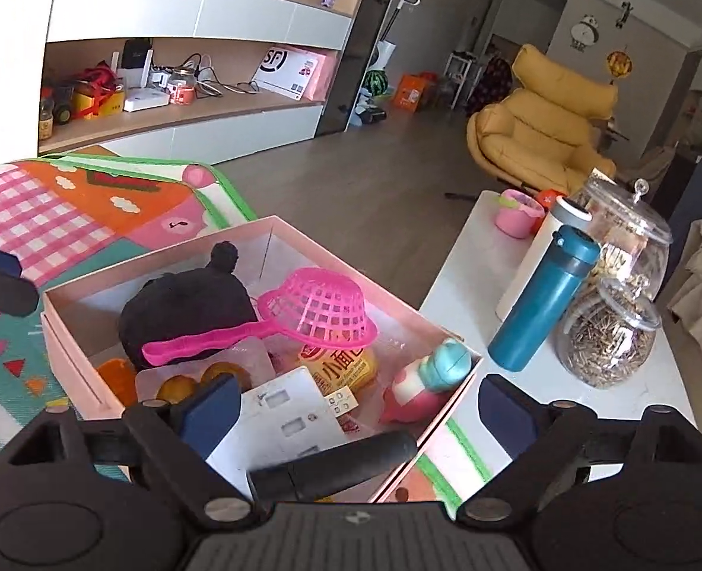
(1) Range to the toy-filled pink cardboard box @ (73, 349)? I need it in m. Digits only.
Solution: 0.185
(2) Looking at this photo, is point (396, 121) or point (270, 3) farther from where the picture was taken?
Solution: point (396, 121)
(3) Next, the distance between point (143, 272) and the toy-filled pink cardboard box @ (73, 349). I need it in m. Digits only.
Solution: 0.085
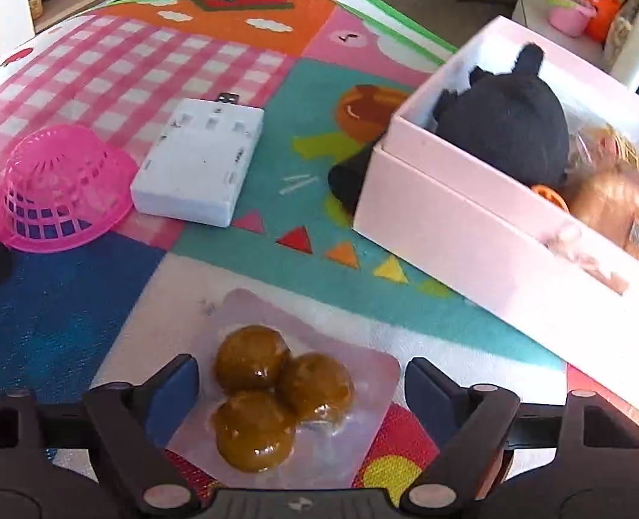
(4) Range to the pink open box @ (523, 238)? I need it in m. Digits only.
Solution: 0.160
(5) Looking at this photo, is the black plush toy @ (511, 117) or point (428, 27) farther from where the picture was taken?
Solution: point (428, 27)
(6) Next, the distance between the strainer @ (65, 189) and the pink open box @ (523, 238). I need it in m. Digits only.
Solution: 0.213
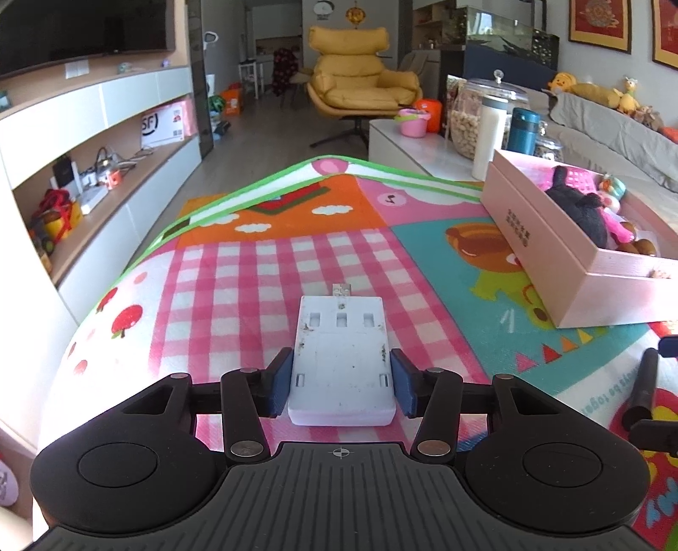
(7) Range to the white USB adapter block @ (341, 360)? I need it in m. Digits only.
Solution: 0.139
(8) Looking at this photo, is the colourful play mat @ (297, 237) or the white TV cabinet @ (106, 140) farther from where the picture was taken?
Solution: white TV cabinet
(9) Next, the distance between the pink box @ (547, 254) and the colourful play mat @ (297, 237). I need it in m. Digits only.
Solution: 0.203
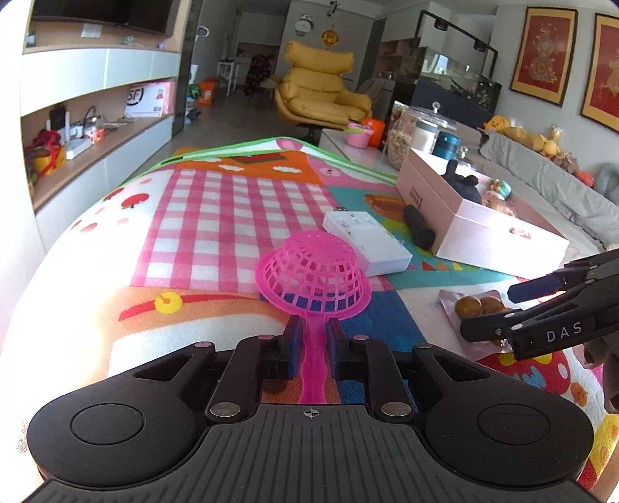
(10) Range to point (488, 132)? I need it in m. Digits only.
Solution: 2.115
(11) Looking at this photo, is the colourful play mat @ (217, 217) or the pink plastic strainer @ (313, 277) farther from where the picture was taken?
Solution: colourful play mat
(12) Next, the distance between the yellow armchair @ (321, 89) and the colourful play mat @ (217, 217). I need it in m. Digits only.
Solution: 2.463
